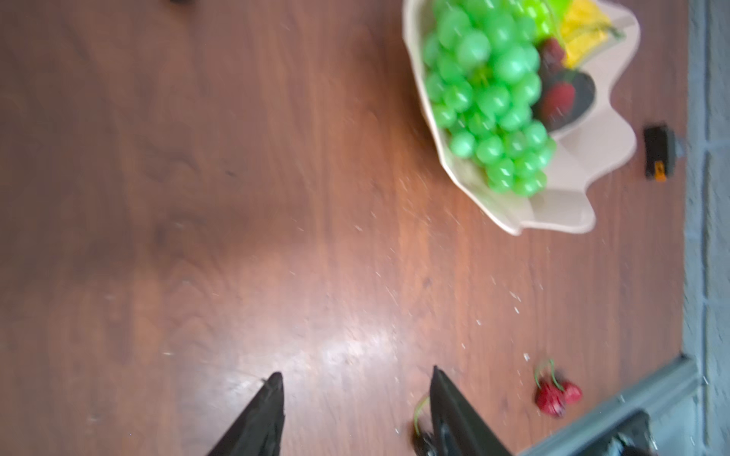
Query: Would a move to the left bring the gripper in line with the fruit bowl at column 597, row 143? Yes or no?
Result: no
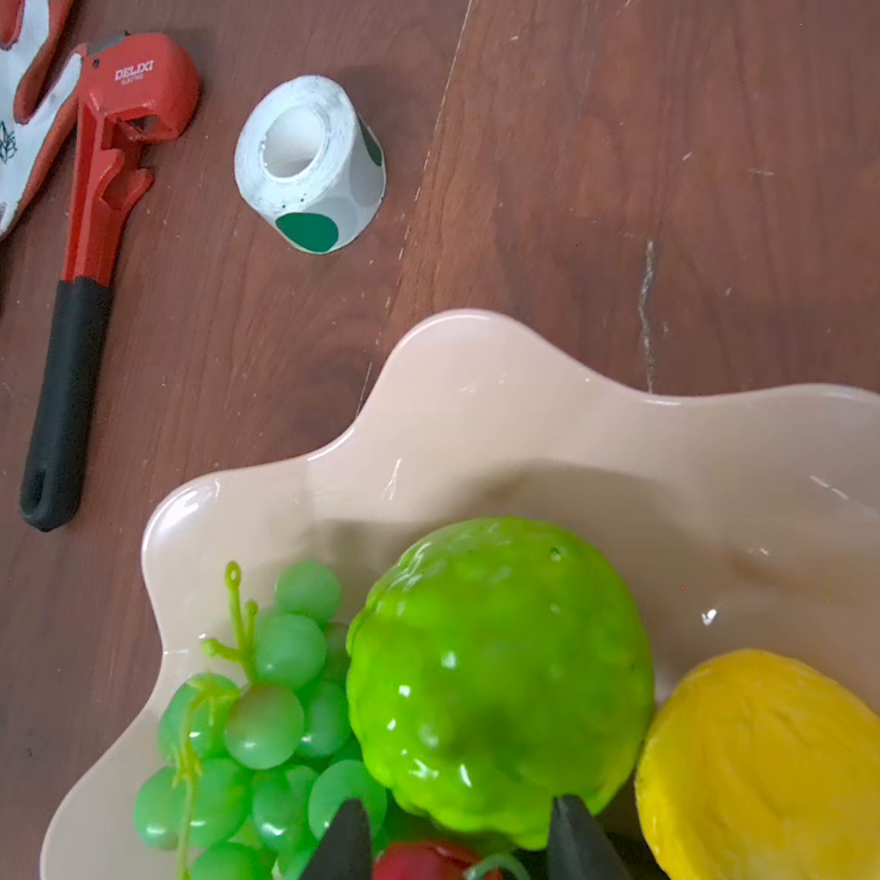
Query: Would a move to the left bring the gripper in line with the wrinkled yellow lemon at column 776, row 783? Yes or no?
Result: no
